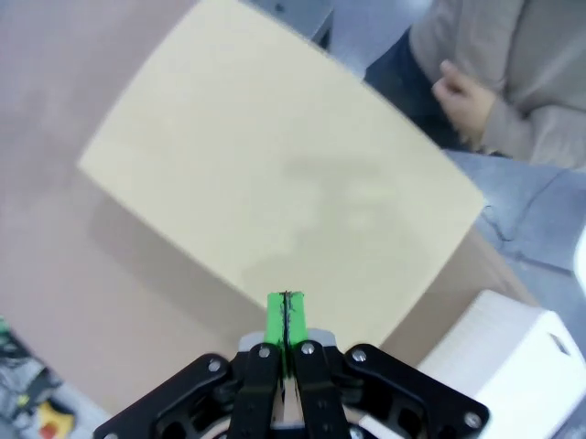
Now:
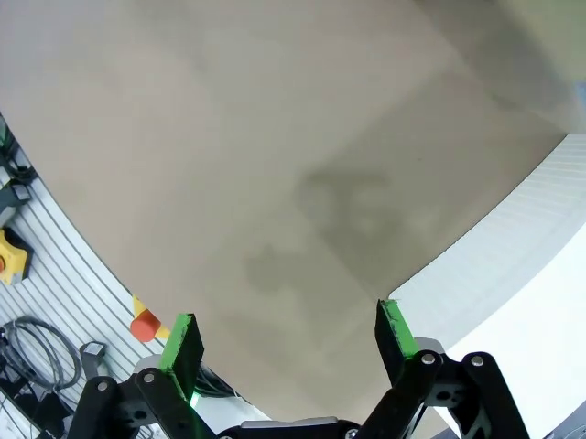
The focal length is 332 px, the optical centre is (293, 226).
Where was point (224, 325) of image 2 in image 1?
out of view
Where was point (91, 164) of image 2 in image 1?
[118, 393]
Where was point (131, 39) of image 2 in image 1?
[115, 312]
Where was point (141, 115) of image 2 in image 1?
[144, 365]
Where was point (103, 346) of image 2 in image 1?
out of view
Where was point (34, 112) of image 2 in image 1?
[58, 356]
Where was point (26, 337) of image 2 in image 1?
out of view
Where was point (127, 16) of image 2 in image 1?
[104, 293]
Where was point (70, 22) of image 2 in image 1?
[57, 290]
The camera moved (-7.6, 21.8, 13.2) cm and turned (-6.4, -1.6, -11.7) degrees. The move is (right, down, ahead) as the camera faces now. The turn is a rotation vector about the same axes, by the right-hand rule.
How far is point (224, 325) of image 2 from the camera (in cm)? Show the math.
Same point in image 1: out of view, so can't triangulate
Estimated depth ≈ 35.6 cm
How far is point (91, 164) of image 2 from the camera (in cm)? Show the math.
Same point in image 1: (118, 393)
Lens distortion: too large to triangulate
Estimated depth ≈ 31.4 cm
